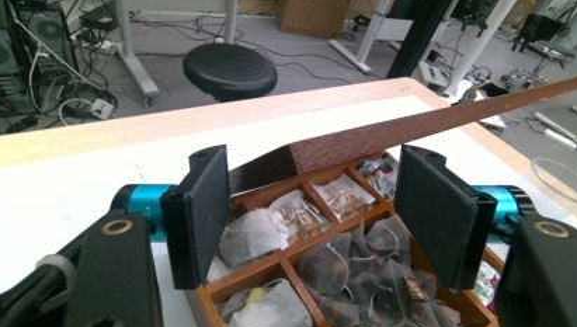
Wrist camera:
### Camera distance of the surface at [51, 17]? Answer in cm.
120.4 cm

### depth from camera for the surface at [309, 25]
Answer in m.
2.561 m

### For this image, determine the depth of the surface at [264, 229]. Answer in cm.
24.4 cm

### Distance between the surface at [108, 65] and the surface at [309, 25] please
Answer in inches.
63.6 in

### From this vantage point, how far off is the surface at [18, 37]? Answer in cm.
110.9 cm

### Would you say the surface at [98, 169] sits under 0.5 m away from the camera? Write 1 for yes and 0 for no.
1

